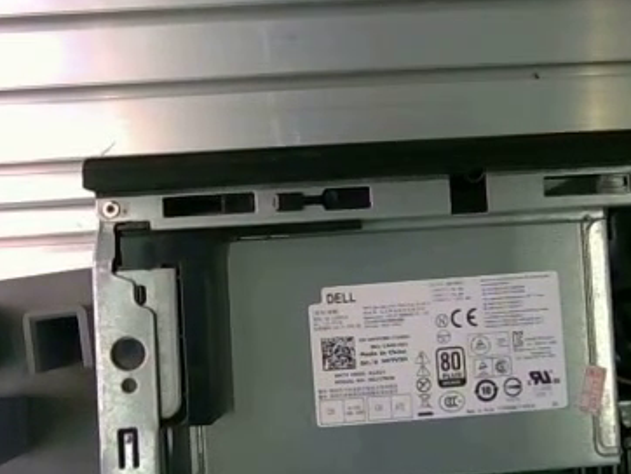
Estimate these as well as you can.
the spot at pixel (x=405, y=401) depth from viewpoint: 21cm
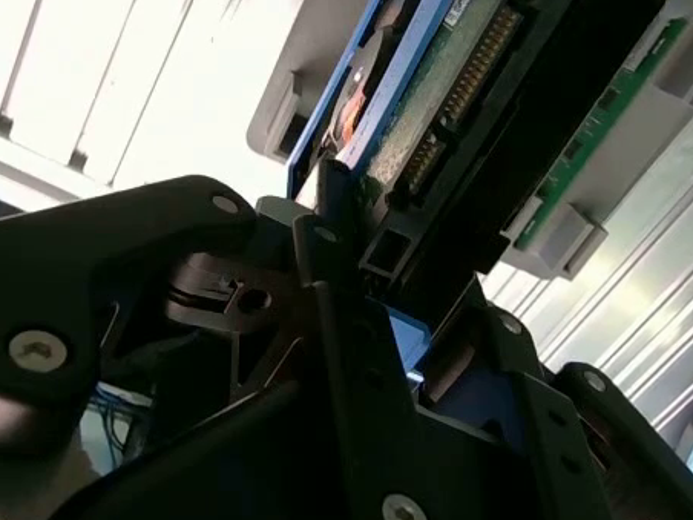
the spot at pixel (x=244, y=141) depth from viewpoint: 33cm
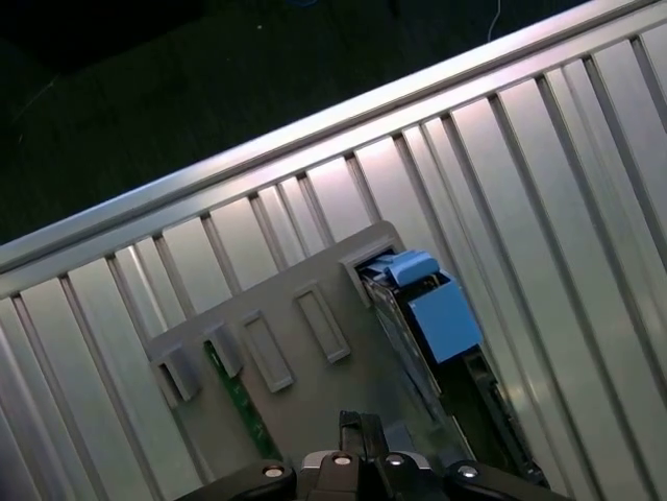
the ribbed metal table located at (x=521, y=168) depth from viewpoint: 32cm
